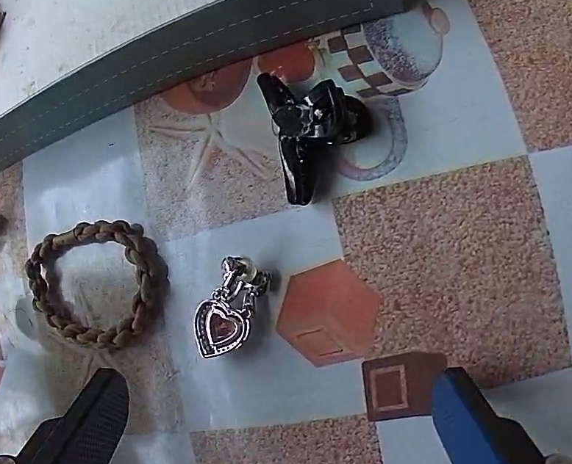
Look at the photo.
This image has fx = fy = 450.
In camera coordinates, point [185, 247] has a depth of 0.15 meters.
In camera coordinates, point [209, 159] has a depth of 0.15 meters.
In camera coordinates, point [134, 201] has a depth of 0.16 meters.
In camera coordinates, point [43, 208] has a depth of 0.17 meters.
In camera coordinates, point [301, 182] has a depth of 0.13 meters.
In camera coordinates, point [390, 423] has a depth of 0.13 meters.
